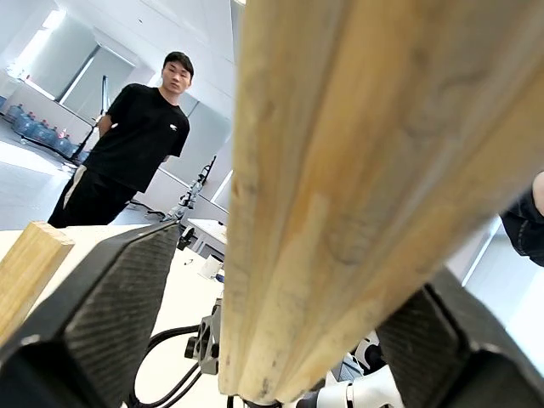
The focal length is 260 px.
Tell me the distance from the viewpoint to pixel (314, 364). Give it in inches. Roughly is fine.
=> 3
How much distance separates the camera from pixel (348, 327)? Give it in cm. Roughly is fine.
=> 7
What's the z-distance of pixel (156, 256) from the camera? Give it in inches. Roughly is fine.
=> 3
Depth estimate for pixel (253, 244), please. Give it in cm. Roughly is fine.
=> 6
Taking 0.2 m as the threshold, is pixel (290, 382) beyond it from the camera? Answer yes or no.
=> no
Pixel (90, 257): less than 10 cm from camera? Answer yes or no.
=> yes
